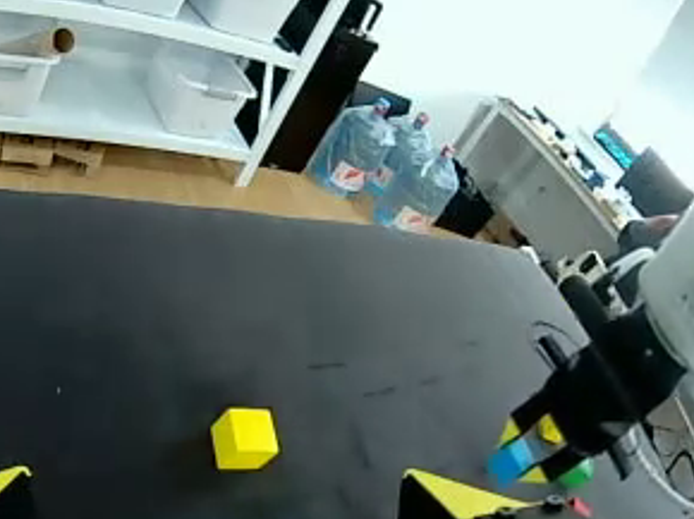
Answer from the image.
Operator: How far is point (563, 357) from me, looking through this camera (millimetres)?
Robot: 350 mm.
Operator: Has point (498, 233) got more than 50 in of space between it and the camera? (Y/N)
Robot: Y.
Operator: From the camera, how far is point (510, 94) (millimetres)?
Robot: 2915 mm.
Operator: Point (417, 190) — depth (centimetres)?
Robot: 217.0 cm.
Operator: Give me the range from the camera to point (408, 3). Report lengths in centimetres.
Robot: 223.2 cm.
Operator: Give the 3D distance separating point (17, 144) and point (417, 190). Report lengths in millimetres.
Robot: 1578 mm.
